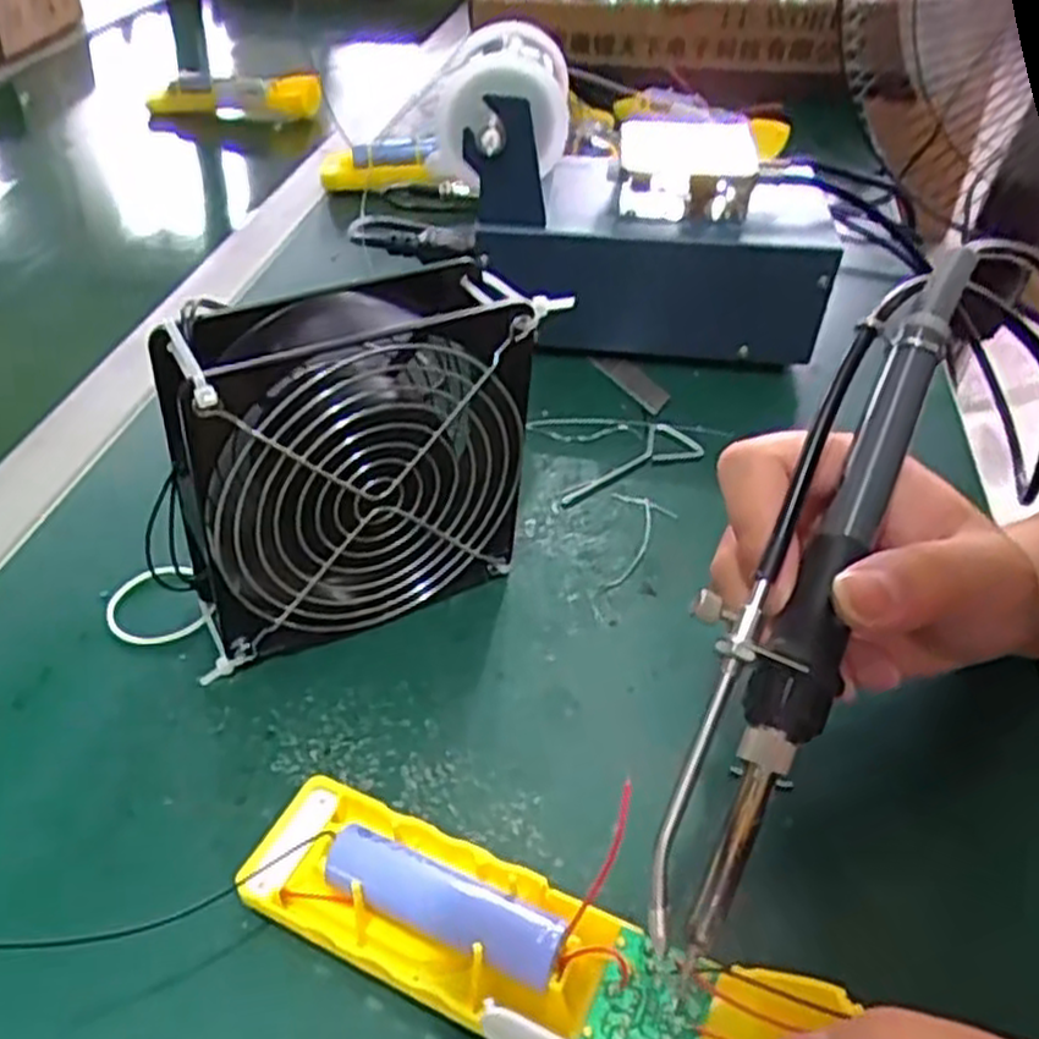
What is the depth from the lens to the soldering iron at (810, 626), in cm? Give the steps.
Edges: (917, 275), (690, 969)
Real span parallel to the image plane ≈ 18.9 cm
Span in pixels = √((917 - 690)² + (969 - 275)²) = 730 px
Focal length ≈ 910 px
Distance from the camera = focal length · real span / span in pixels = 910 · 18.9 / 730 = 23.6 cm
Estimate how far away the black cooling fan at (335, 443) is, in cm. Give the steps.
Edges: (154, 382), (574, 303)
Real span parallel to the image plane ≈ 15.2 cm
Span in pixels = √((574 - 154)² + (382 - 303)²) = 427 px
Distance from the camera = focal length · real span / span in pixels = 910 · 15.2 / 427 = 32.4 cm
